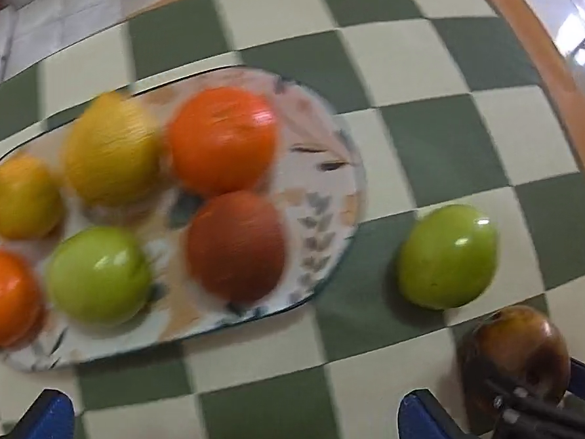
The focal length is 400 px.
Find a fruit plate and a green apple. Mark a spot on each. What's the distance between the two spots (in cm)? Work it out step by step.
Fruit plate: at (316, 180), depth ~ 22.7 cm
Green apple: at (98, 275), depth ~ 19.7 cm
Offset across the image ~ 13.0 cm
Depth offset = 22.7 - 19.7 = 3.0 cm
Straight-line distance = sqrt(offset across the image**2 + depth offset**2) = sqrt(13.0**2 + 3.0**2) = 13.3 cm
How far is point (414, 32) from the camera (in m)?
0.24
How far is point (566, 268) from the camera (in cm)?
20.7
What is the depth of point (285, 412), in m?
0.23
